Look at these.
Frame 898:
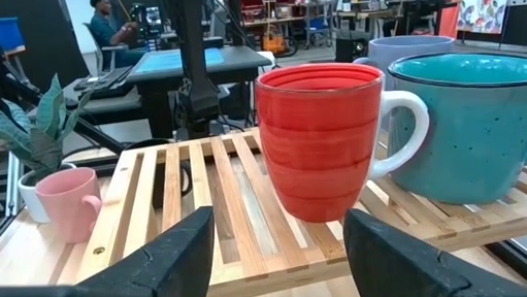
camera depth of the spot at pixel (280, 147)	23.5 cm
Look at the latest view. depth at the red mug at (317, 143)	22.0 cm
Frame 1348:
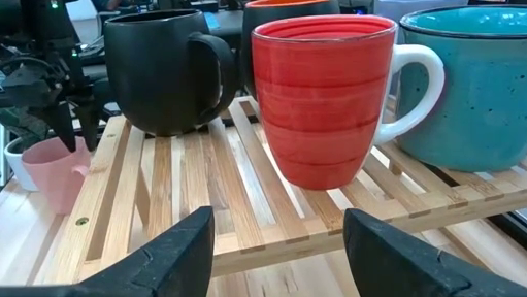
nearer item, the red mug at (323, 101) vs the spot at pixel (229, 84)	The red mug at (323, 101)
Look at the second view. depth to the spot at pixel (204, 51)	32.0 cm
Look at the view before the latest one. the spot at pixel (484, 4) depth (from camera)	452.7 cm
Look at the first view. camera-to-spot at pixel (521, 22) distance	425.5 cm
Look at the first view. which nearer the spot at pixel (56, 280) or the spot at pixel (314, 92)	The spot at pixel (314, 92)
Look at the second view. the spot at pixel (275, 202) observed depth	24.2 cm
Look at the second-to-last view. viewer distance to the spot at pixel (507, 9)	429.0 cm
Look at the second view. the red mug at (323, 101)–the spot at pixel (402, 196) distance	9.9 cm
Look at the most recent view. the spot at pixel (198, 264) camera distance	8.2 cm
